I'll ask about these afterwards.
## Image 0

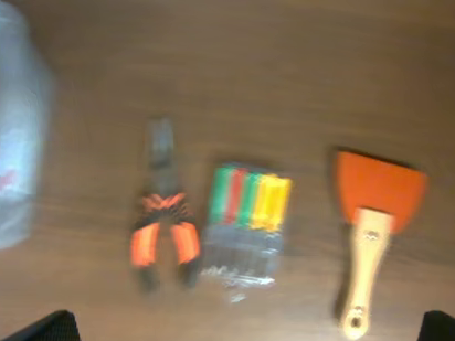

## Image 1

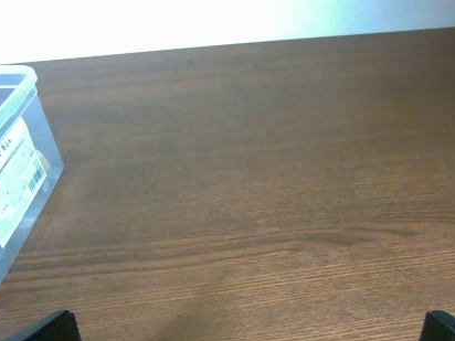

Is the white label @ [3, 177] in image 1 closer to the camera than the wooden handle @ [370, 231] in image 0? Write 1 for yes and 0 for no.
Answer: 1
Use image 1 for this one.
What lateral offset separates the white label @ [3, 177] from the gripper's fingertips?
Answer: Left 169 millimeters
